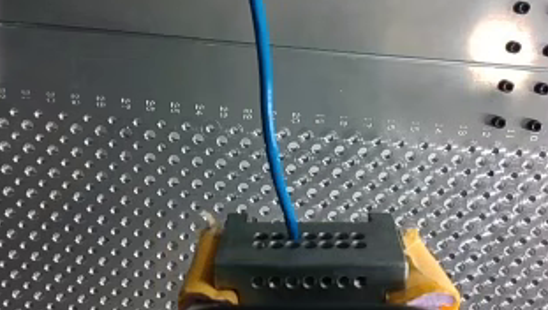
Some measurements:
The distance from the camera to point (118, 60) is 434 mm.
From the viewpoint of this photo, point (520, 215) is 456 mm away.
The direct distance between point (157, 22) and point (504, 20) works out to 271 mm.
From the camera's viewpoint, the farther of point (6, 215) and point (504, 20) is point (6, 215).
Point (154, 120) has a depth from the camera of 446 mm.
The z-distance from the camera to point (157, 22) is 424 mm.
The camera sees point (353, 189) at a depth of 455 mm.
